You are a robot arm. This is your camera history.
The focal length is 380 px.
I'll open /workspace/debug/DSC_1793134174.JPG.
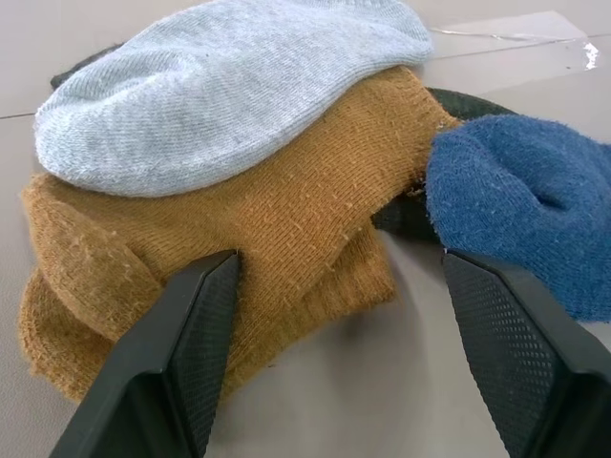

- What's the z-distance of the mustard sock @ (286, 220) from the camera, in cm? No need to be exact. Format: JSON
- {"estimate_cm": 11}
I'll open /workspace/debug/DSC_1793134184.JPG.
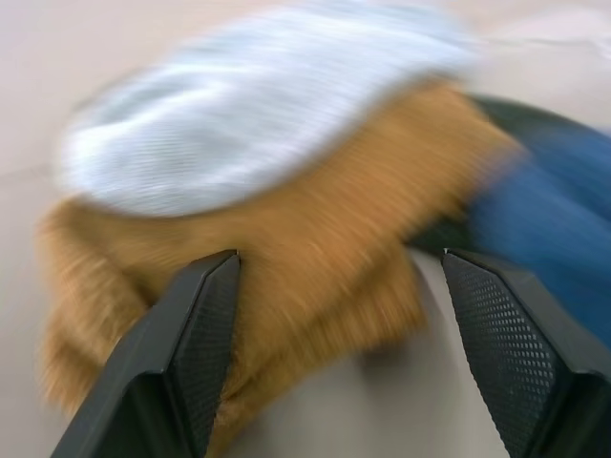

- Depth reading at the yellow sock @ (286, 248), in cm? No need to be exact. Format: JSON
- {"estimate_cm": 10}
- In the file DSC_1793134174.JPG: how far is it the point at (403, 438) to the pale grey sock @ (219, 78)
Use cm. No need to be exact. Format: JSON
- {"estimate_cm": 12}
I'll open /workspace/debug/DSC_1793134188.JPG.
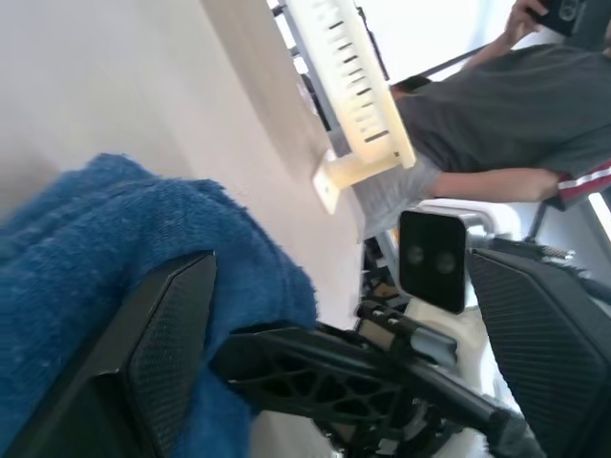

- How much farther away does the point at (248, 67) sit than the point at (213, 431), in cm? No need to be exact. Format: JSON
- {"estimate_cm": 23}
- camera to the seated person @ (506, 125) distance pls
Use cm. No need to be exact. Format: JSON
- {"estimate_cm": 90}
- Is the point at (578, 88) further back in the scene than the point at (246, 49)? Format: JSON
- {"estimate": true}
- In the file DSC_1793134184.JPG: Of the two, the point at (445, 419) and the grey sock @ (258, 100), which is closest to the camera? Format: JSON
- {"estimate": "point at (445, 419)"}
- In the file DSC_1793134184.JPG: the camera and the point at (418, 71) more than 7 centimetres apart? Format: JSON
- {"estimate": true}
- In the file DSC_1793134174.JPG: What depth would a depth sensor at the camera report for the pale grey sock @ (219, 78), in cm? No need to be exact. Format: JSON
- {"estimate_cm": 12}
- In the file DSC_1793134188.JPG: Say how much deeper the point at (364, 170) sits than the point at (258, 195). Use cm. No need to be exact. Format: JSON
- {"estimate_cm": 20}
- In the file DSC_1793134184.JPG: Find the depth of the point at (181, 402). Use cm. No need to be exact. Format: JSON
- {"estimate_cm": 6}
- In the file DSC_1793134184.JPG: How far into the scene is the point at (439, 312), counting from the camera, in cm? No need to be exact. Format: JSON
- {"estimate_cm": 10}
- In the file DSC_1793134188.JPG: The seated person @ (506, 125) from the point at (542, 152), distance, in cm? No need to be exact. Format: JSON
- {"estimate_cm": 11}
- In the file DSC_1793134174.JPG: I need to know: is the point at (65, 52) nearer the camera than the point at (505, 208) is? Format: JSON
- {"estimate": false}
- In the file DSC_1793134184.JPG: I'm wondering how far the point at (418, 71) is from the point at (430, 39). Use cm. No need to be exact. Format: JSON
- {"estimate_cm": 3}
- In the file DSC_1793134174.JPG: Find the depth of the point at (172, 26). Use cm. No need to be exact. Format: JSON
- {"estimate_cm": 13}
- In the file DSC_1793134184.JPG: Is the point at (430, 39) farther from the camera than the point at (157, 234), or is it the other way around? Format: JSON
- {"estimate": "point at (430, 39)"}
